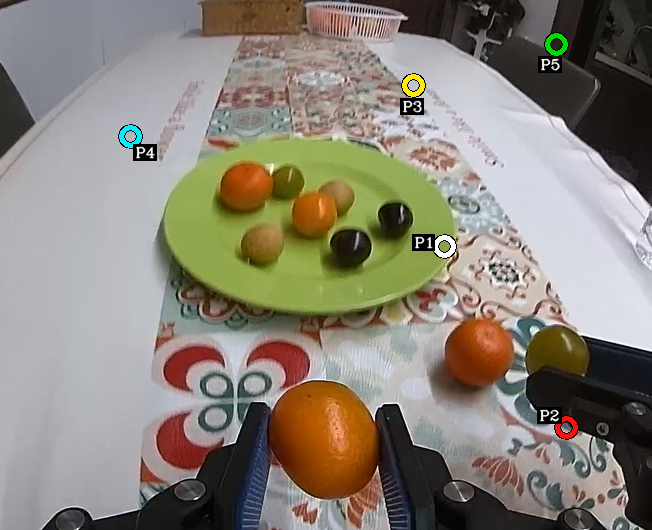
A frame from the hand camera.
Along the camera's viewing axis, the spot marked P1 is 280 mm out.
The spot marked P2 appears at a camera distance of 200 mm.
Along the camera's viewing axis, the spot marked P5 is 1517 mm out.
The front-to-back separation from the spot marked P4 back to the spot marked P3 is 210 mm.
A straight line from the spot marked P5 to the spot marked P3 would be 1499 mm long.
